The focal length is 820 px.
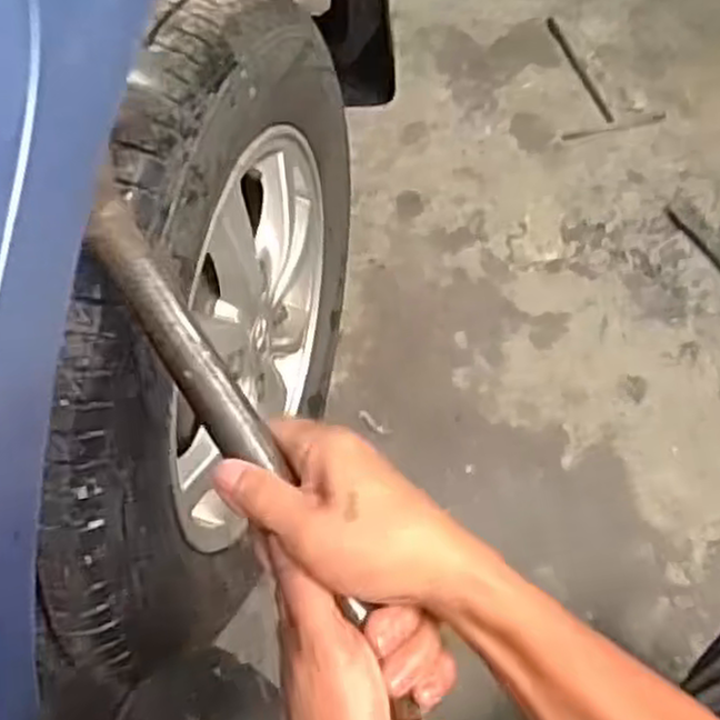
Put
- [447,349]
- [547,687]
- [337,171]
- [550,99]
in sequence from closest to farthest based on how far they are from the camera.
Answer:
1. [547,687]
2. [337,171]
3. [447,349]
4. [550,99]

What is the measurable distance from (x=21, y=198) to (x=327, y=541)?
19.6cm

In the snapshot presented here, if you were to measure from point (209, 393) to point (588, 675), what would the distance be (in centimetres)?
23.3

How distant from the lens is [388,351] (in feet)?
3.862

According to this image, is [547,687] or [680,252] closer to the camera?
[547,687]

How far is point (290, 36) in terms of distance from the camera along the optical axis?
66.9 centimetres

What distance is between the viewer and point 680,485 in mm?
1038

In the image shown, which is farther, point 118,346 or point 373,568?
point 118,346

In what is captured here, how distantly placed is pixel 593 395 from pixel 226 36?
72.8 centimetres

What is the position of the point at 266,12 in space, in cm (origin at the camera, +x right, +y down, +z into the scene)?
(-6.8, -26.8, 63.6)

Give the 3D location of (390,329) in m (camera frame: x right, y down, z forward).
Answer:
(0.051, -0.046, 1.195)

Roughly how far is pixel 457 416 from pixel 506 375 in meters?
0.109

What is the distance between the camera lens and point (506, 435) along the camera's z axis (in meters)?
1.086

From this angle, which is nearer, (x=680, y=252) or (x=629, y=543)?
(x=629, y=543)

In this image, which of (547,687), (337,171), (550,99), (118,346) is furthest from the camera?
(550,99)

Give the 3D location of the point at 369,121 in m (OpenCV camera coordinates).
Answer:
(0.024, -0.418, 1.432)

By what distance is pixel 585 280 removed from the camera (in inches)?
47.94

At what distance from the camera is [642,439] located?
41.98 inches

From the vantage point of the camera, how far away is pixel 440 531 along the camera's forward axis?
0.403 meters

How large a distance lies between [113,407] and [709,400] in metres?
0.875

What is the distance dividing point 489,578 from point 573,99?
1.242 metres

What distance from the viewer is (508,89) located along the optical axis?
4.803 feet

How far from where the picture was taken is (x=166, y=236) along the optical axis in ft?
1.708
